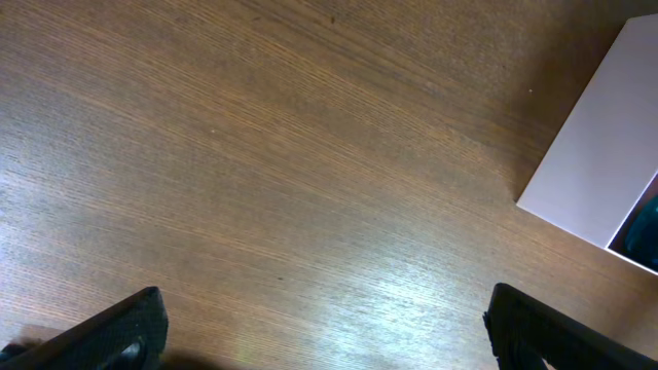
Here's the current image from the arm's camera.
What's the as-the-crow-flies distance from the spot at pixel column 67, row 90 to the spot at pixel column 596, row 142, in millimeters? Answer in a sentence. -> Taking depth into account, the spot at pixel column 67, row 90 and the spot at pixel column 596, row 142 are 413 millimeters apart.
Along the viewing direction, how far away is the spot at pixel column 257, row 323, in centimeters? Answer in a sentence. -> The range from the camera to the spot at pixel column 257, row 323 is 31.4 centimeters.
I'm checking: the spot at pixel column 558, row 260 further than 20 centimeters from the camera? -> Yes
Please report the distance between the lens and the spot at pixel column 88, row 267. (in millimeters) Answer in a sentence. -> Relative to the camera, the spot at pixel column 88, row 267 sits at a depth of 269 millimeters.
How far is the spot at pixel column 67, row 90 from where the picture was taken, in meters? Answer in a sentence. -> The distance from the camera to the spot at pixel column 67, row 90 is 0.230 meters.
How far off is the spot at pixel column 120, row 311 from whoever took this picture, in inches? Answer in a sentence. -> The spot at pixel column 120, row 311 has a depth from the camera of 3.0 inches.
